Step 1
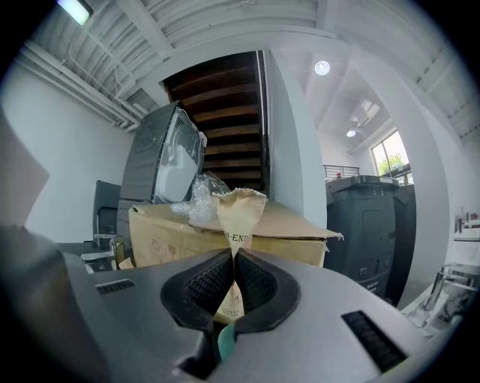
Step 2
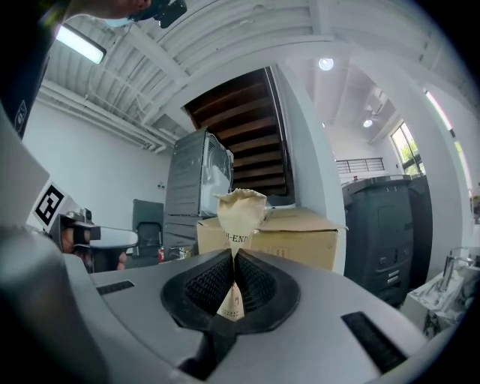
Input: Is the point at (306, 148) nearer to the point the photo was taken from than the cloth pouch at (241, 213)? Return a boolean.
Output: False
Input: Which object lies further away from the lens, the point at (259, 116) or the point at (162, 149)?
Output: The point at (162, 149)
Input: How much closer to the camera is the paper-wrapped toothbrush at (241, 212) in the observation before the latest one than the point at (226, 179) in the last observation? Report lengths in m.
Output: 1.06 m
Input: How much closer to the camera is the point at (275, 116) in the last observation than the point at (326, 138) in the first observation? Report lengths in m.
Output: 1.86 m
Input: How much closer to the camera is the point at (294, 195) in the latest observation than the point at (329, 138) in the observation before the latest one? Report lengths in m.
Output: 1.10 m
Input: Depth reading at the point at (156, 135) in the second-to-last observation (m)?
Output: 0.69 m
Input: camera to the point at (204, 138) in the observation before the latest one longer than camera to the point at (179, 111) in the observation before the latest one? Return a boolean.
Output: True
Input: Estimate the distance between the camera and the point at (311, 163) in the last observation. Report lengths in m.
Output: 0.64 m
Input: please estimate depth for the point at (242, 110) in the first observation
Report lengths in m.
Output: 1.32 m
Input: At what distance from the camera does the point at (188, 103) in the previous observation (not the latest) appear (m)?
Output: 1.26 m
